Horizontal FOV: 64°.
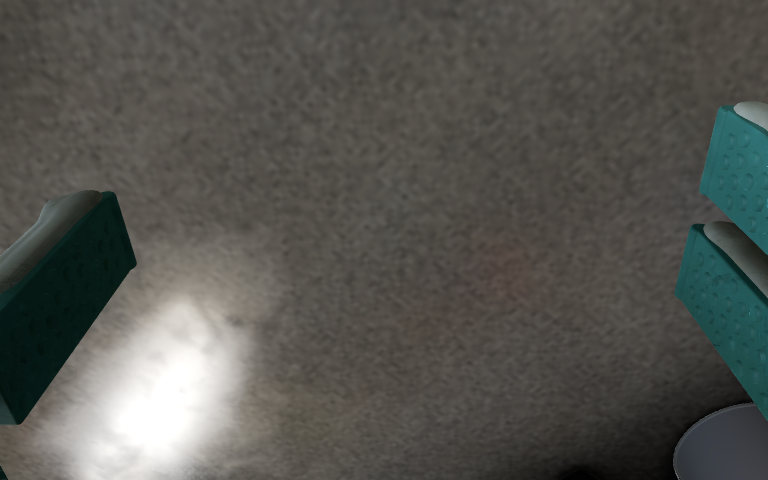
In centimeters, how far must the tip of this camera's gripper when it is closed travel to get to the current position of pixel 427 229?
14.0

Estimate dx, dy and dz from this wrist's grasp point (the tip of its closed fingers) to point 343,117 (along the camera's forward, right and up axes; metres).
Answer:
(0.114, -0.021, 0.044)

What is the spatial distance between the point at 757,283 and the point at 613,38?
144mm

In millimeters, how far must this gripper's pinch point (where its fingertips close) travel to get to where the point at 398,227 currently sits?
139

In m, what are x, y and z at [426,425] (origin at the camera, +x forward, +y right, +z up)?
(0.334, 0.023, -0.102)

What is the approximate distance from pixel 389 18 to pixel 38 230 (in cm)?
15.2

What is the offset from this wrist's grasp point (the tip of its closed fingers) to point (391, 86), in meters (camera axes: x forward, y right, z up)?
(0.107, -0.002, 0.055)

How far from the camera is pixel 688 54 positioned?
0.229m

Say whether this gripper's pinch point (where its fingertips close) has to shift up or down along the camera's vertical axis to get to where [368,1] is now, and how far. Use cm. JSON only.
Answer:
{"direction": "up", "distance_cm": 8.2}

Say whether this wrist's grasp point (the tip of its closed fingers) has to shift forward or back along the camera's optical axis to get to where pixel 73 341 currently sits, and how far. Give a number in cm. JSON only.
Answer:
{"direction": "back", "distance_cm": 1.9}

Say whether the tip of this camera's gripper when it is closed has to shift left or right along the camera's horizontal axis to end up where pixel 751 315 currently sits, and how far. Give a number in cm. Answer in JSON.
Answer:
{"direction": "right", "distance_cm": 6.0}

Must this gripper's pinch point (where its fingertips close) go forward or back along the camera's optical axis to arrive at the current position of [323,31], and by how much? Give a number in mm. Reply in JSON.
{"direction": "forward", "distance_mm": 96}

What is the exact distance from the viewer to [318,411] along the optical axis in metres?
0.329

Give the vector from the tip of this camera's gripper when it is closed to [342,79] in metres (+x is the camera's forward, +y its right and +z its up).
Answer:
(0.106, -0.021, 0.057)

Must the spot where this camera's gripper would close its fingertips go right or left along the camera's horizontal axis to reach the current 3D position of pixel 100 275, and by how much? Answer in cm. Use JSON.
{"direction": "left", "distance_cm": 6.1}

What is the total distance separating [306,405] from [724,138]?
261 mm

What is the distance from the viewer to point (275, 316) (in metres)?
0.296

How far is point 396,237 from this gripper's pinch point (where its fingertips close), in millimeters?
142

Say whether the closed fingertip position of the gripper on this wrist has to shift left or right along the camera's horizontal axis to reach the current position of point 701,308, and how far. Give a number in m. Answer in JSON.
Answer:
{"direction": "right", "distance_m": 0.062}

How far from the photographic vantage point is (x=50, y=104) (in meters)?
0.243
